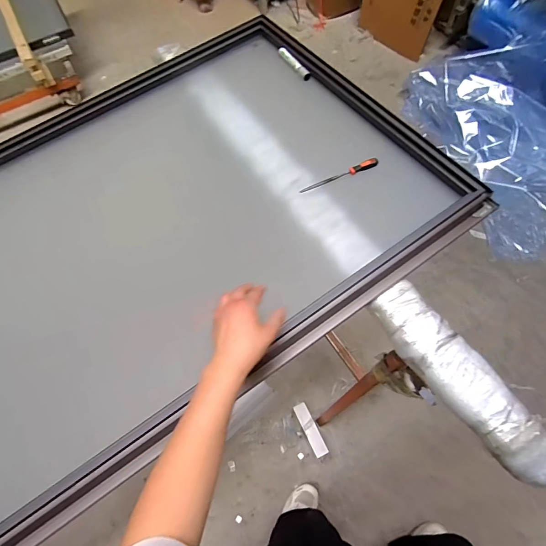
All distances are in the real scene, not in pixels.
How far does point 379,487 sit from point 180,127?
4.342ft

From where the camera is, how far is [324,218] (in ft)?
2.212

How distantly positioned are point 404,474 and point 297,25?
8.398ft

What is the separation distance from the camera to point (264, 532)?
119.8 centimetres

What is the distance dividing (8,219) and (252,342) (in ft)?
2.987

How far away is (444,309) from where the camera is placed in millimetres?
1490

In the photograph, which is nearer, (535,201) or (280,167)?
(280,167)

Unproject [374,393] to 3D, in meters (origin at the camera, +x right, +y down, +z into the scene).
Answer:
(0.390, 0.463, 1.338)

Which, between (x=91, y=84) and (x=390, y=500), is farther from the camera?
(x=91, y=84)

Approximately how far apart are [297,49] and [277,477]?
1.372 m

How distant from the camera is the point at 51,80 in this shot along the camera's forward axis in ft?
6.815

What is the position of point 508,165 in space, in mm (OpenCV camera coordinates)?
(1107, -503, 1638)

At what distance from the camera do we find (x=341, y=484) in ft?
4.049

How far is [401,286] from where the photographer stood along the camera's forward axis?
614mm

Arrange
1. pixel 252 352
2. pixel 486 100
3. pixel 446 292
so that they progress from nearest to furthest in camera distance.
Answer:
1. pixel 252 352
2. pixel 446 292
3. pixel 486 100

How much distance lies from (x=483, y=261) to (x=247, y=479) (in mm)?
1321

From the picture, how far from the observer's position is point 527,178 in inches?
63.50

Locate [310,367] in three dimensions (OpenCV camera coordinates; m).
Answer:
(0.149, 0.374, 1.383)

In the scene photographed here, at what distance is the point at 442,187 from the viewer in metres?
0.674

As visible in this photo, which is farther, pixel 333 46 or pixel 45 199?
pixel 333 46

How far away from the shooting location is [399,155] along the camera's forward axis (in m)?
0.700

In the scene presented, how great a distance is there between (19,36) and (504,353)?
295.6 centimetres

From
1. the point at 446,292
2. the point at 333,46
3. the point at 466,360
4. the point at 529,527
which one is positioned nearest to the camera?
the point at 466,360
